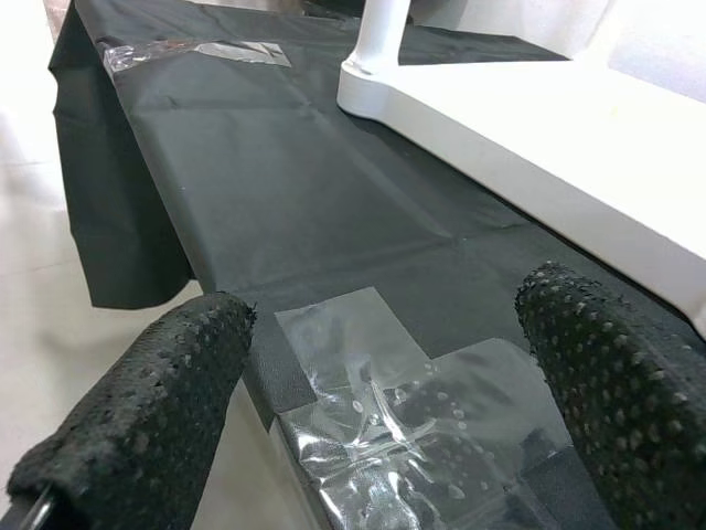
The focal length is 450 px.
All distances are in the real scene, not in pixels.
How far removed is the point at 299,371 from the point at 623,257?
0.234 meters

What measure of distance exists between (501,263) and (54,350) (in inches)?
35.49

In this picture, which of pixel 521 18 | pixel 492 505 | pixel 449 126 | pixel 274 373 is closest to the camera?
pixel 492 505

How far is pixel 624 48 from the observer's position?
31.16 inches

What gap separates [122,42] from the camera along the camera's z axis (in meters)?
0.417

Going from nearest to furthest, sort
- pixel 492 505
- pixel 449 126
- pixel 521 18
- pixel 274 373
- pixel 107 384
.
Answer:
1. pixel 107 384
2. pixel 492 505
3. pixel 274 373
4. pixel 449 126
5. pixel 521 18

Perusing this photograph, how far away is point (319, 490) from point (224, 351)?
8.1cm

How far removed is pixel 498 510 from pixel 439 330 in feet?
0.256

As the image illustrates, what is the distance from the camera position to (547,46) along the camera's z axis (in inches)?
34.84

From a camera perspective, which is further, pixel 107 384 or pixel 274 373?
pixel 274 373

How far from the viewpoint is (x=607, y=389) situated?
7.1 centimetres

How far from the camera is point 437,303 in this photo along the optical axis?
0.718 feet

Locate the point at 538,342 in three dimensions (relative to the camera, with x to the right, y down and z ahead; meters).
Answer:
(0.037, 0.016, 0.092)

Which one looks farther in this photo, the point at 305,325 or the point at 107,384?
the point at 305,325

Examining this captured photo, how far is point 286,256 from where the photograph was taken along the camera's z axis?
22.4 centimetres

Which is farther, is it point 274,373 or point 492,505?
point 274,373

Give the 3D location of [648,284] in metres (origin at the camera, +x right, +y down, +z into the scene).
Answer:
(0.187, 0.012, 0.287)

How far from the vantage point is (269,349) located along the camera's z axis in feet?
0.601

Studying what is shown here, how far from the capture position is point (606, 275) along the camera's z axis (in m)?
0.293

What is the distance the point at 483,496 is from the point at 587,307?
0.097 m

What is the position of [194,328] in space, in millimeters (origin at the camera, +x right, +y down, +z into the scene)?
(-28, 11, 77)

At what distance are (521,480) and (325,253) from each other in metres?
0.133

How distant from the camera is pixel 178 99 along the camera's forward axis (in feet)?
1.109
